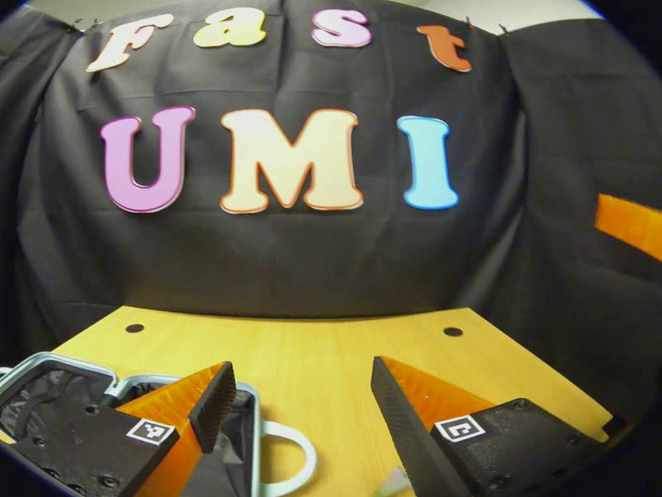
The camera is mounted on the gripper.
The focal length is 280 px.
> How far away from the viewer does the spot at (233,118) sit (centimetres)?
about 61.2 centimetres
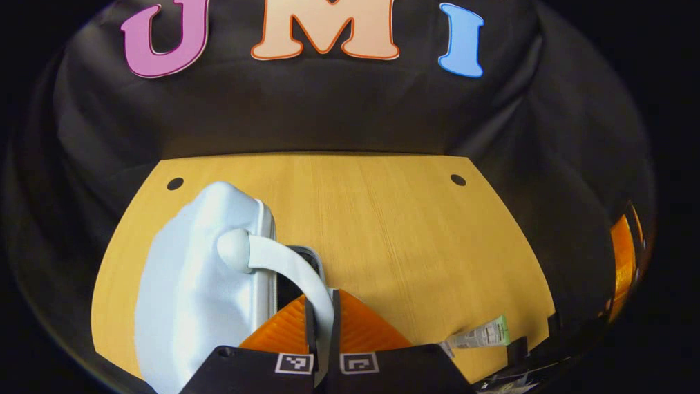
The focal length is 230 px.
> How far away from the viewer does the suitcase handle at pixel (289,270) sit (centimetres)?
about 12.7 centimetres
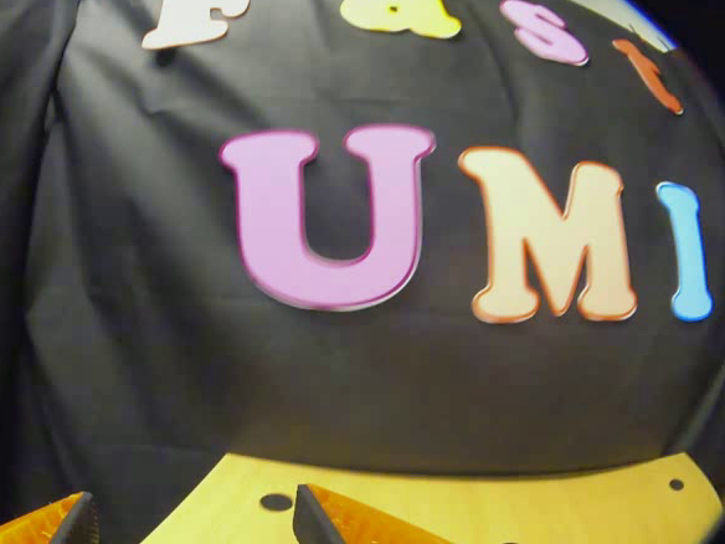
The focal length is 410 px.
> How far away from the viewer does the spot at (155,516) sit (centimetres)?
about 61.9 centimetres
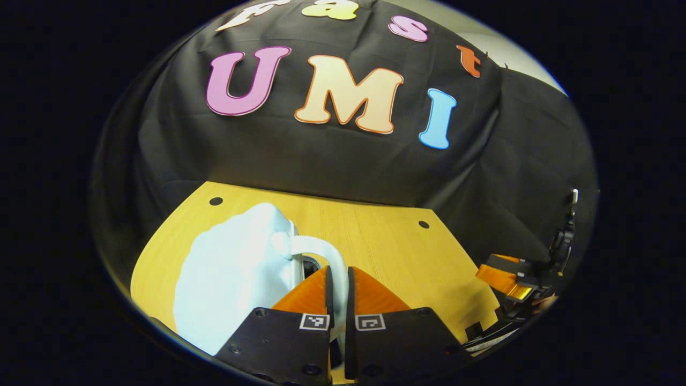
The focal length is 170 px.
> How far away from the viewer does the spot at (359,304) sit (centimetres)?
about 8.0 centimetres
